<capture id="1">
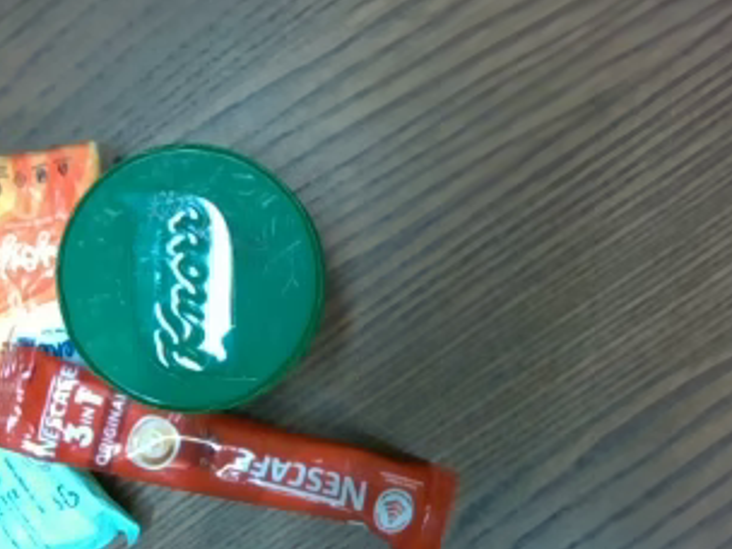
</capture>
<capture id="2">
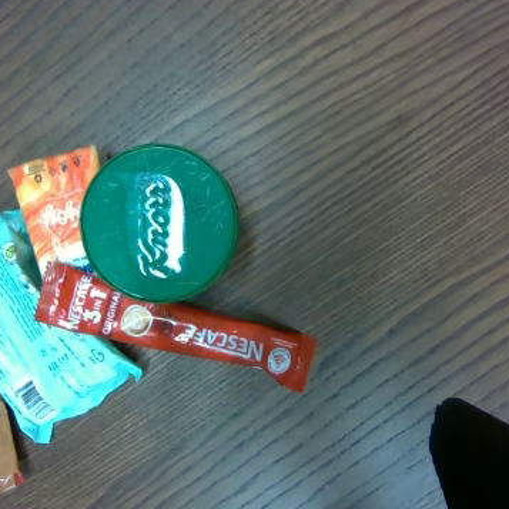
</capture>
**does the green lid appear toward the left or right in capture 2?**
Left

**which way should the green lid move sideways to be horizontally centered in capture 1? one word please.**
Right

